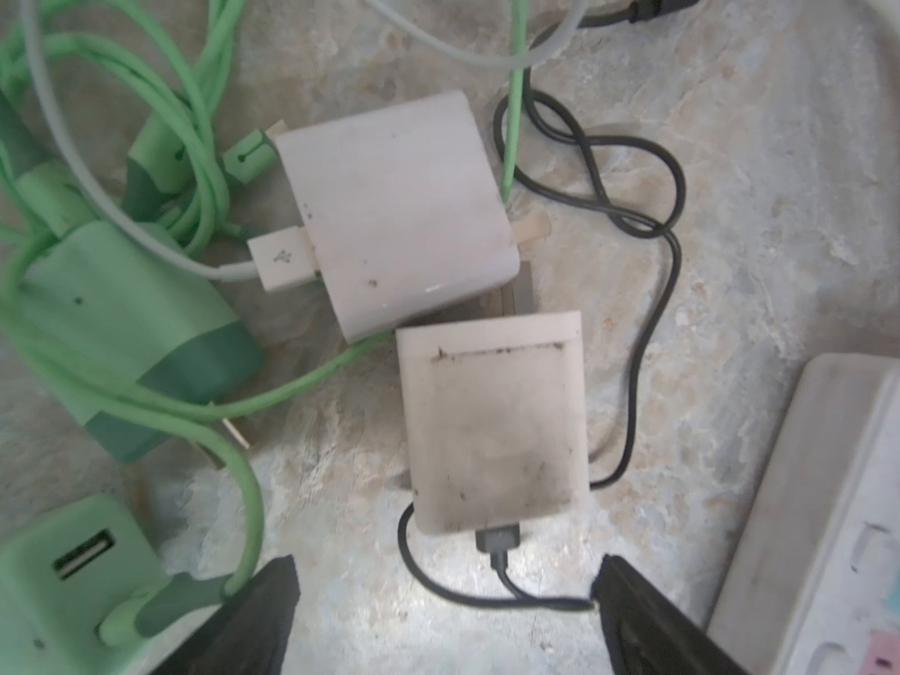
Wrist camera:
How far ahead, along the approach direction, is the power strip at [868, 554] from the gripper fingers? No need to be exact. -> Around 25 mm forward.
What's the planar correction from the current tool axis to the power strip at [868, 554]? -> It's 145 mm to the right and 28 mm down in the gripper's frame.
